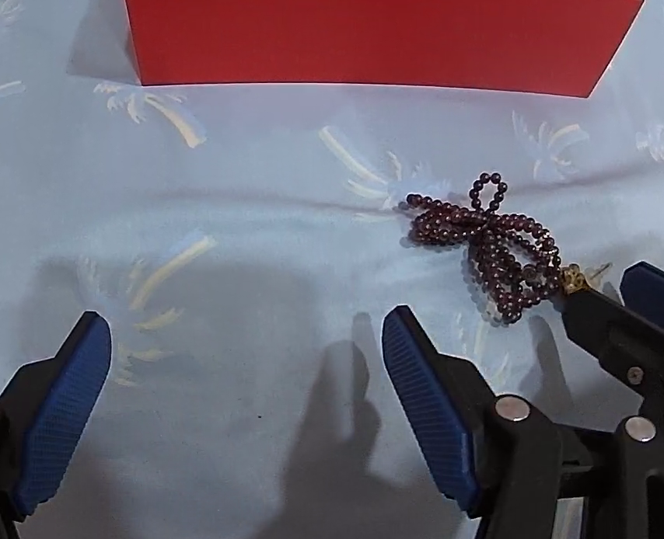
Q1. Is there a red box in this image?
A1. yes

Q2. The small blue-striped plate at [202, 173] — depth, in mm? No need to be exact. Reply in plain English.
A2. This image doesn't seem to have a small blue-striped plate in it.

